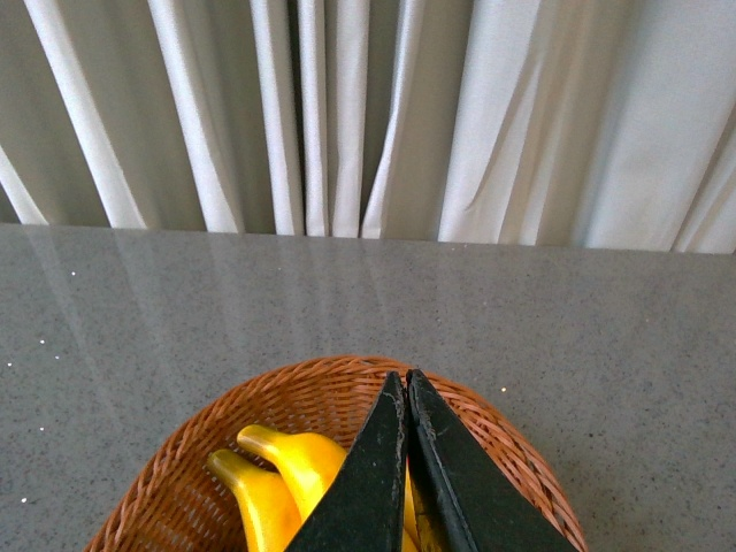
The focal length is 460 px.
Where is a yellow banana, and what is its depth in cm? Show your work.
Position in the image: (271, 520)
Edge pixels: (239, 506), (284, 484)
Span in pixels = sqrt((284 - 239)**2 + (506 - 484)**2) = 50 px
Actual span ~ 2.7 cm
Distance = focal length * actual span / span in pixels = 460 * 2.7 / 50 = 24.8 cm
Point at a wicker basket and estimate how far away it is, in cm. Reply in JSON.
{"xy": [173, 508], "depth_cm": 25.8}
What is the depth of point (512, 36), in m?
0.421
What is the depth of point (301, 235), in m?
0.604
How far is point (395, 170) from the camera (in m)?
0.535
